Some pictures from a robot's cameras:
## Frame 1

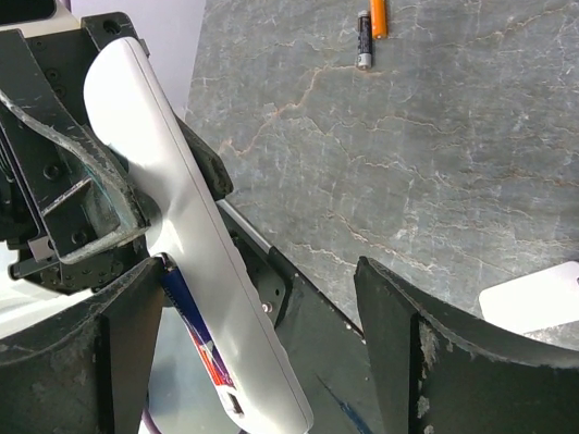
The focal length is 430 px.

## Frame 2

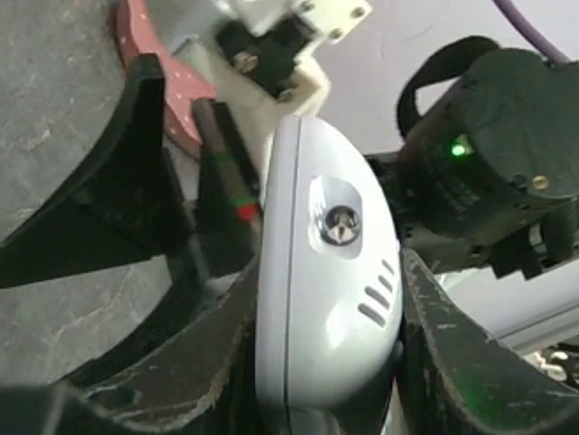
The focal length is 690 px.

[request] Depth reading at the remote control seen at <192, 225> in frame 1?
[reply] 5.1 in
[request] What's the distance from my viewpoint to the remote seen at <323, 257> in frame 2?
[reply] 3.8 in
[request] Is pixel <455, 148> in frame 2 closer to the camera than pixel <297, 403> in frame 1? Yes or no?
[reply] No
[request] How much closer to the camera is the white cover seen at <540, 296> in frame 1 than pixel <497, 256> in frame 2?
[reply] 3.5 in
